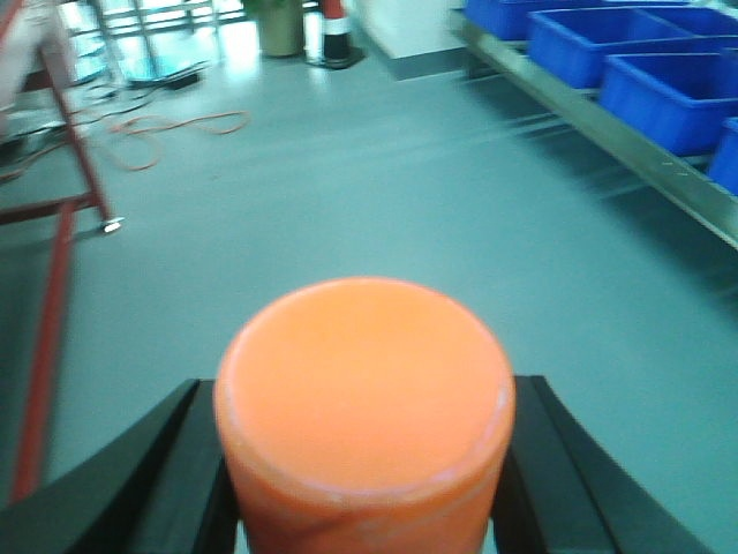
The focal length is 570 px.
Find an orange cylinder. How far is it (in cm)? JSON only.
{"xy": [362, 380], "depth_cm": 10.0}
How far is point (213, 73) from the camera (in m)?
2.750
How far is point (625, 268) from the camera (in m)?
1.691
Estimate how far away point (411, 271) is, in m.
1.694
